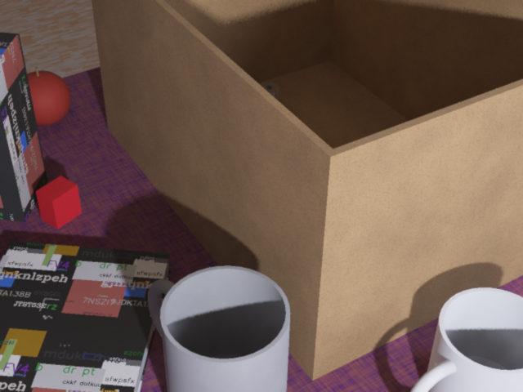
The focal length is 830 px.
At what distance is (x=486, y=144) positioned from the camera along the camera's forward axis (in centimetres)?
59.9

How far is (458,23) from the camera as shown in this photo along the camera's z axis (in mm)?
807

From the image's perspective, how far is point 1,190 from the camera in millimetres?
772

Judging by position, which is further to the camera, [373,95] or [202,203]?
[373,95]

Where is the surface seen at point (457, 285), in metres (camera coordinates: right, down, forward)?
(0.163, 0.075, 0.693)

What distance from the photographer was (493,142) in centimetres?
60.2

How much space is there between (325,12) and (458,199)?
42.9cm

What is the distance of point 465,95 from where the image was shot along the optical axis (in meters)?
0.834

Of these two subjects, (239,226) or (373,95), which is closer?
(239,226)

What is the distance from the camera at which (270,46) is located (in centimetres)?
96.5

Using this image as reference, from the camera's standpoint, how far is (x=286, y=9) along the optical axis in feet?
3.107

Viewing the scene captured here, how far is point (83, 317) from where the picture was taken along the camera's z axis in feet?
2.222

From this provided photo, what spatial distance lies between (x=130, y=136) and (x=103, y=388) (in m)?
0.310

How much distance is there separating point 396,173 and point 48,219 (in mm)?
374

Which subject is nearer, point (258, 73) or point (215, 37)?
point (215, 37)

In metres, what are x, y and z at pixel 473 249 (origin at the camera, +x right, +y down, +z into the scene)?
(0.172, 0.043, 0.673)

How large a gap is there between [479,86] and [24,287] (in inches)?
18.32
